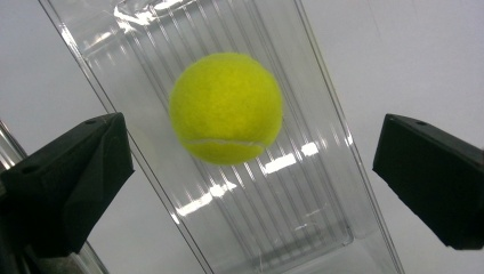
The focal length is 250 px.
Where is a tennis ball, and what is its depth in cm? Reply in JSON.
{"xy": [226, 98], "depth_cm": 12.0}
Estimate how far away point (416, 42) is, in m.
0.183
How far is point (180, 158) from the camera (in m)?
0.195
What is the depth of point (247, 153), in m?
0.132
